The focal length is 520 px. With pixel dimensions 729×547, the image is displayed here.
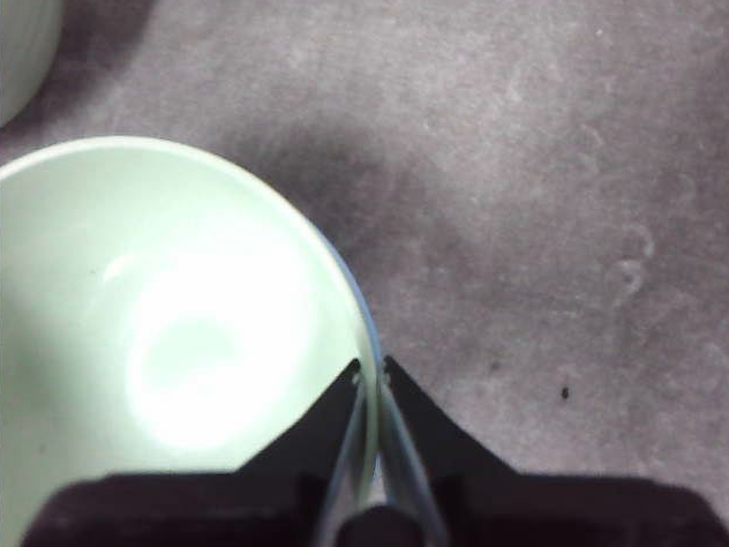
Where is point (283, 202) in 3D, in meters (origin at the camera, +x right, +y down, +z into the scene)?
(-0.020, -0.017, 0.127)

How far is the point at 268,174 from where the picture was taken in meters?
0.206

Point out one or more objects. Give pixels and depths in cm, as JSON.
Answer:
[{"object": "green bowl", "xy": [167, 344], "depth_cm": 17.6}]

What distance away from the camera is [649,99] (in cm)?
17.8

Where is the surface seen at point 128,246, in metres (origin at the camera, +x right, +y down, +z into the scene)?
(-0.074, -0.008, 0.164)

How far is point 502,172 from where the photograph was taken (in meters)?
0.186

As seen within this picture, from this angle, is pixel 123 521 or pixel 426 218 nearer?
pixel 123 521

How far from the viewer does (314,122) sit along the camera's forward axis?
0.204 m

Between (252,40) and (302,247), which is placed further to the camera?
(252,40)

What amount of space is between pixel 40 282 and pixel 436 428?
0.127m

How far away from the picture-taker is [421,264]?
18.9cm

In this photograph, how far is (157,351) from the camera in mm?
176

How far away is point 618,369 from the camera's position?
0.172 metres

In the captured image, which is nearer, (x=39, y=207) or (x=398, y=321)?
(x=39, y=207)

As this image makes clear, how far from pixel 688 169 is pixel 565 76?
0.052 m

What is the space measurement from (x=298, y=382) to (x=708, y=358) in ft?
0.434

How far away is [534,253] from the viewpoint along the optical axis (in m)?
0.181

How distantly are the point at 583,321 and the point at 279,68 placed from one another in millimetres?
150
